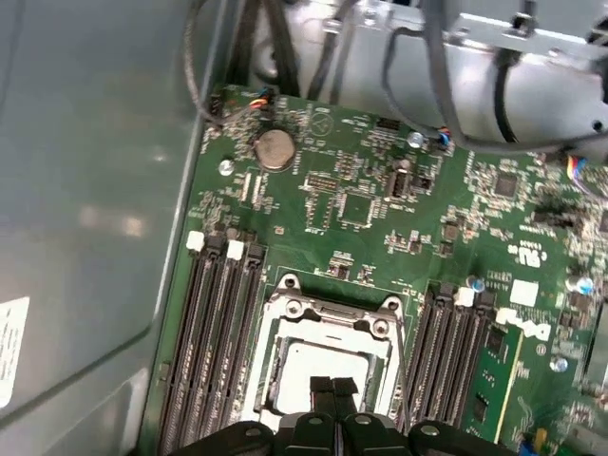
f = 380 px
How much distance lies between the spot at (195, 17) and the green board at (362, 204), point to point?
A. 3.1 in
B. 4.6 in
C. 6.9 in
B
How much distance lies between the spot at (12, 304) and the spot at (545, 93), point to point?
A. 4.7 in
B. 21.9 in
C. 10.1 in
C
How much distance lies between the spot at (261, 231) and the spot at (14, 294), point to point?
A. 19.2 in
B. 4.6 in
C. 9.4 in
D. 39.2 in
B
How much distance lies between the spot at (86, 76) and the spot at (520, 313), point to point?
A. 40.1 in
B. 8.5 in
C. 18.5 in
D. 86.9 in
B
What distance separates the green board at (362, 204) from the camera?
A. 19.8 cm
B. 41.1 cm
A
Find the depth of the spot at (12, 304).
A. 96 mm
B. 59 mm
A
